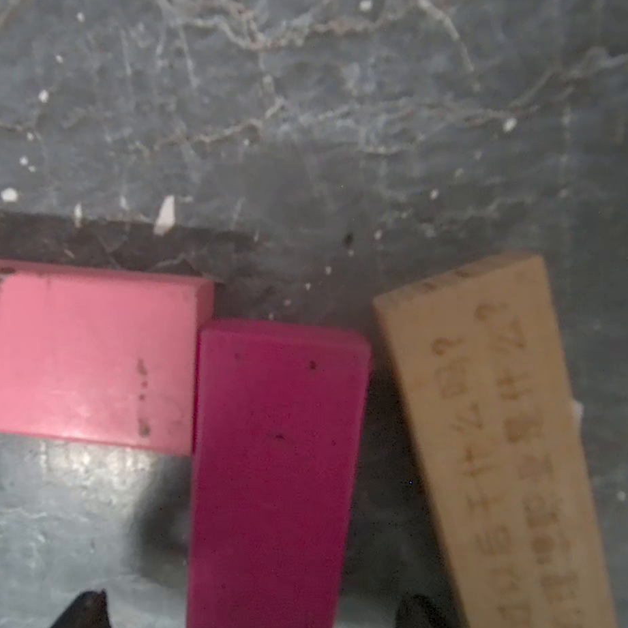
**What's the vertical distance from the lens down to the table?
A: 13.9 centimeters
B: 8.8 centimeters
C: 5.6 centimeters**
B: 8.8 centimeters

